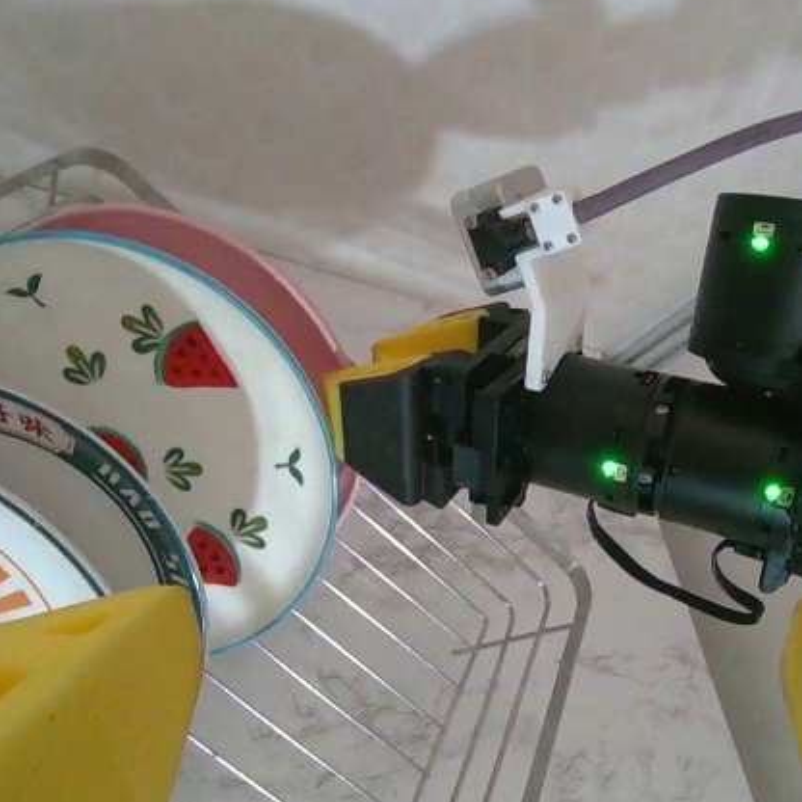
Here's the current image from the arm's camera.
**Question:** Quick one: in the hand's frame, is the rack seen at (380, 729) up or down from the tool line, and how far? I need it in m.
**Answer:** 0.336 meters down

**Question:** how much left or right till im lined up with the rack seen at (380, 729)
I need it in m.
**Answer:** 0.071 meters to the left

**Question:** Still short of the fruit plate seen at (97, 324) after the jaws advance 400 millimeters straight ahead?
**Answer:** no

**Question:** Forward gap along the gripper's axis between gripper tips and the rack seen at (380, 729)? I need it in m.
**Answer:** roughly 0.234 meters

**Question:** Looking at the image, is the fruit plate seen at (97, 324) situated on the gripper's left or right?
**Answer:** left

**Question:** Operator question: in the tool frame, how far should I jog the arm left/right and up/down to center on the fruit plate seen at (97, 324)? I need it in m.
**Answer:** 0.167 meters to the left and 0.055 meters down

